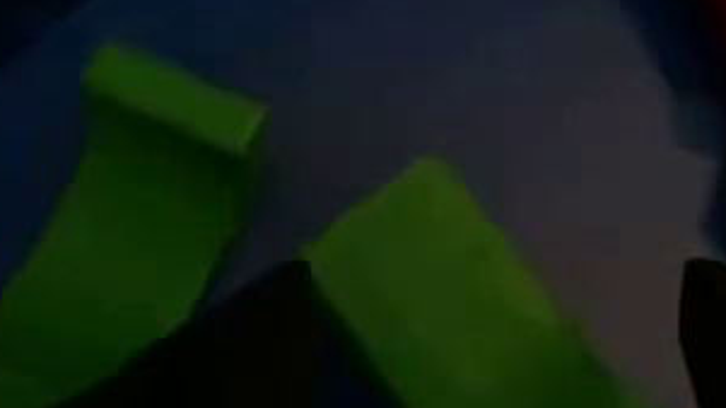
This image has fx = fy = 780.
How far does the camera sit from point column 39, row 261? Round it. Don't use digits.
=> Fifteen centimetres
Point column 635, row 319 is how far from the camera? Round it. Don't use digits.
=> Sixteen centimetres
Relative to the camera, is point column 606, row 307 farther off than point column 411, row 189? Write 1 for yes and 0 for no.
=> 1
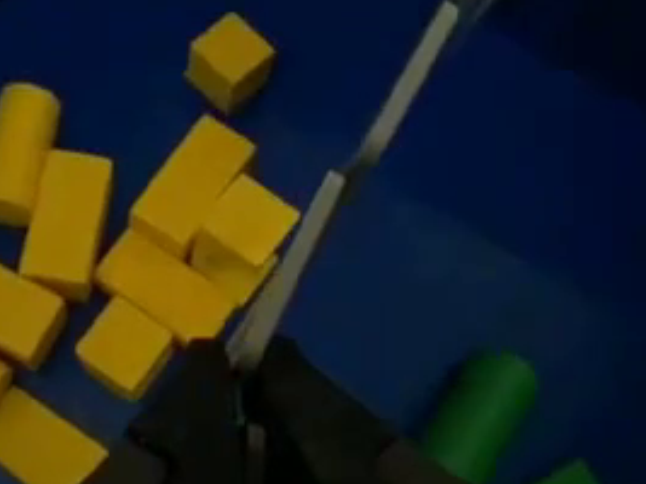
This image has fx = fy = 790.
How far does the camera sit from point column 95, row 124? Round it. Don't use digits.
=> Thirty-seven centimetres
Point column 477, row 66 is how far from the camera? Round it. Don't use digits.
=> Forty-three centimetres
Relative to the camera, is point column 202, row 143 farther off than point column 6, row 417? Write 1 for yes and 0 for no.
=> 1
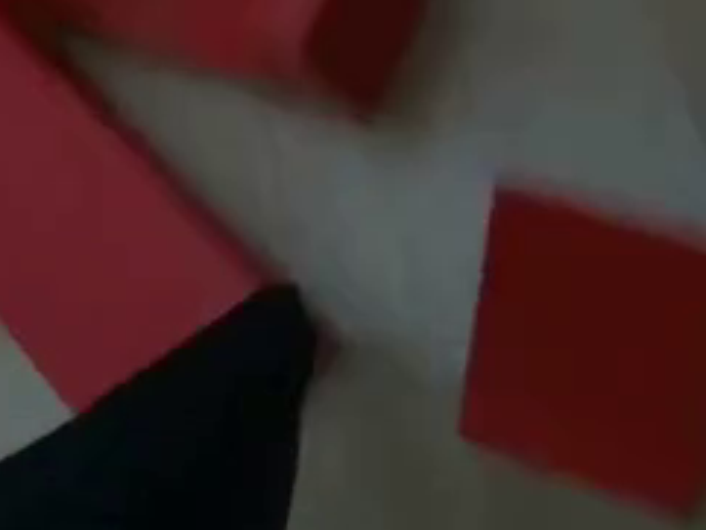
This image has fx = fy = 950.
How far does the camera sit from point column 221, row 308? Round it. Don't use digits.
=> Thirteen centimetres
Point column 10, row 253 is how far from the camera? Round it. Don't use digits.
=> Fourteen centimetres
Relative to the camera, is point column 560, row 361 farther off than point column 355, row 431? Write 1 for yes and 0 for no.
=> 0
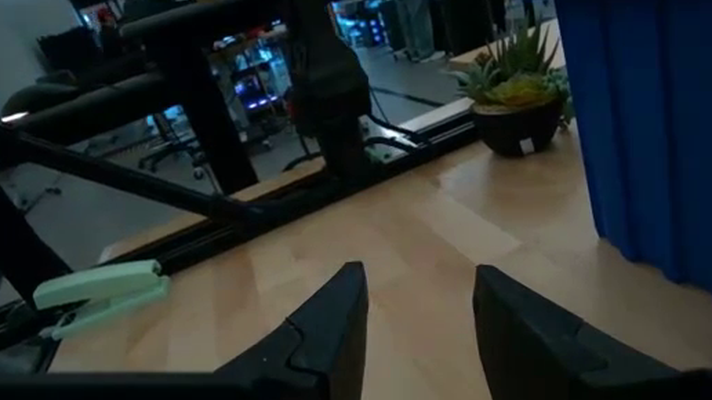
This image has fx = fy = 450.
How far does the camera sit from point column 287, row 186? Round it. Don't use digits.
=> Fifty-nine centimetres
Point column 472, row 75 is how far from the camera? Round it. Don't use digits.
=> Fifty-one centimetres
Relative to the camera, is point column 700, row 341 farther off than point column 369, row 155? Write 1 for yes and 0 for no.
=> 0
